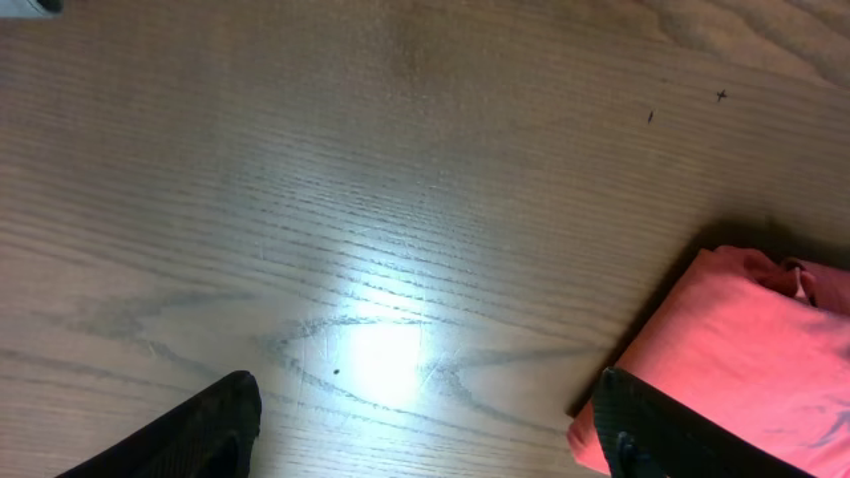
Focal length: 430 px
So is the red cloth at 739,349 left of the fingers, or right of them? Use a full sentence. The red cloth at 739,349 lies to the gripper's right.
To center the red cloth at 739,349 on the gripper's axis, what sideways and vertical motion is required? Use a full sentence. To line the gripper up with the red cloth at 739,349 in its own frame, it should move 0.185 m right and 0.098 m down.
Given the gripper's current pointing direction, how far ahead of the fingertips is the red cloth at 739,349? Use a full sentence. Counting only the direction the gripper points, the red cloth at 739,349 is ahead of the jaw tips by 0.129 m.
